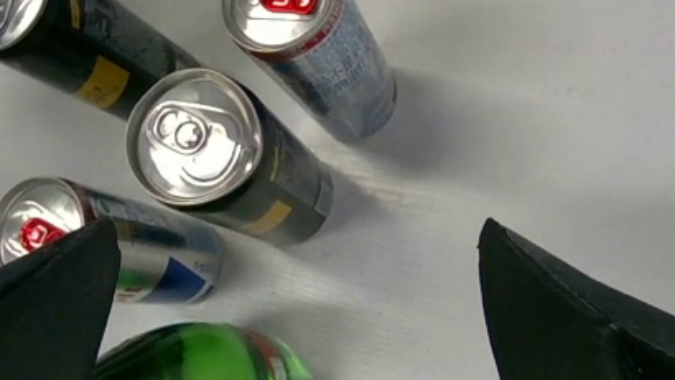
<question>Relative to the gripper, how far over to the left or right is the slim can at pixel (292, 13), in cm?</question>
<answer>Roughly 0.6 centimetres left for the slim can at pixel (292, 13).</answer>
<question>my fingertips and the beverage at pixel (211, 153), less than 6 centimetres apart? Answer yes or no.</question>
<answer>no</answer>
<question>How much more forward travel do the fingers need to be level with the slim can at pixel (292, 13), in cm?</question>
<answer>13.1 centimetres in the pointing direction.</answer>
